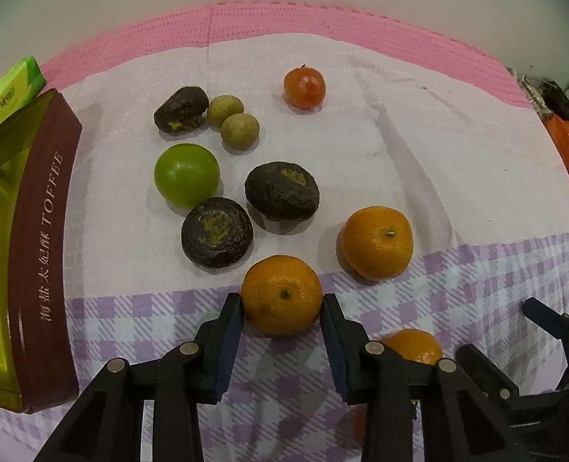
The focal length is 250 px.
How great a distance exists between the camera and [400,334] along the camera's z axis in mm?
113

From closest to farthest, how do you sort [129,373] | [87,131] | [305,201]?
[129,373]
[305,201]
[87,131]

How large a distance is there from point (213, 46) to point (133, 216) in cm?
19.8

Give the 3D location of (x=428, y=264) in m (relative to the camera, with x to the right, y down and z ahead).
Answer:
(0.094, 0.022, 0.146)

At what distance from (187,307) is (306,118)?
152 millimetres

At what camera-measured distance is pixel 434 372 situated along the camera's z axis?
6.1 cm

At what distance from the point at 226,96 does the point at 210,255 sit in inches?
4.34

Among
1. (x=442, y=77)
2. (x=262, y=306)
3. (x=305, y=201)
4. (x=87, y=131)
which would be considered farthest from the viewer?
(x=442, y=77)

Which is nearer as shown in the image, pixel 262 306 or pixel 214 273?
pixel 262 306

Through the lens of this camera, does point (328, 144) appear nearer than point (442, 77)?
Yes

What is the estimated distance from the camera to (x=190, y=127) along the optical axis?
0.159 m

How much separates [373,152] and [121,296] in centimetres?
19.3

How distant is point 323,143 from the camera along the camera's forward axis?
170mm

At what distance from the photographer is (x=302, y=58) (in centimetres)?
20.6

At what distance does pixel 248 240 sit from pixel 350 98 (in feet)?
0.510

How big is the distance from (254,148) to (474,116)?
0.897ft

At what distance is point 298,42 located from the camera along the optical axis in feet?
0.696

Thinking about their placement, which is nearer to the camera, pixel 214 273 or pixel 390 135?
pixel 214 273

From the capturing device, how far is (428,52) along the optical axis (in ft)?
0.872

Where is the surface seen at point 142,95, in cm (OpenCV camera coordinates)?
(-12.5, -12.1, 17.5)

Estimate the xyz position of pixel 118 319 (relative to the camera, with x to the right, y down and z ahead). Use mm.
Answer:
(-94, 50, 114)

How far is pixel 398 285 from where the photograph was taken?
0.140 meters

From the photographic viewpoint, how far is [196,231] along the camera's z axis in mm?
117
